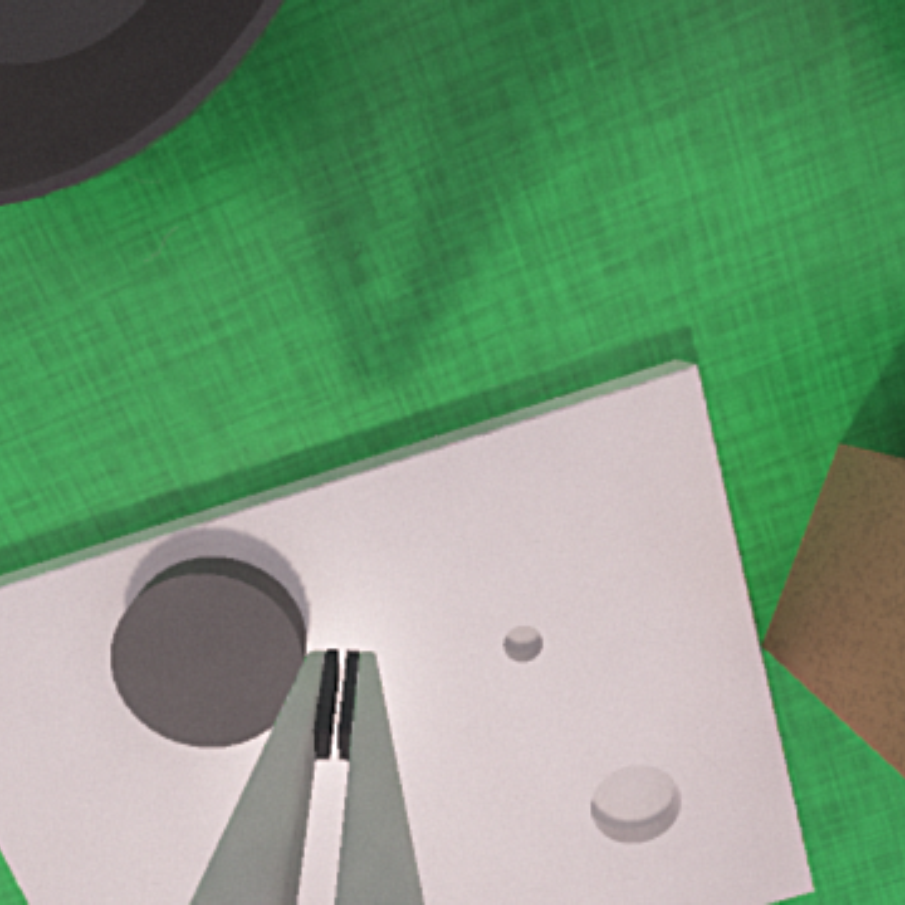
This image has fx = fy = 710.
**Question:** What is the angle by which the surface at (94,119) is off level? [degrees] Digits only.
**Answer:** 46

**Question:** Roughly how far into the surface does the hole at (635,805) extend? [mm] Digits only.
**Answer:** 5

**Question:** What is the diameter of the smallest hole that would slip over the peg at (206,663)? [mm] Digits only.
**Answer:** 42

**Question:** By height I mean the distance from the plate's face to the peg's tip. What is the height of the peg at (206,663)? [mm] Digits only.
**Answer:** 10

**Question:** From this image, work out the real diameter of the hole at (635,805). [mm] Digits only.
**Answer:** 23

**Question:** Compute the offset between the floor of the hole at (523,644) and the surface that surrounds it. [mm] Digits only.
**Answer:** 4

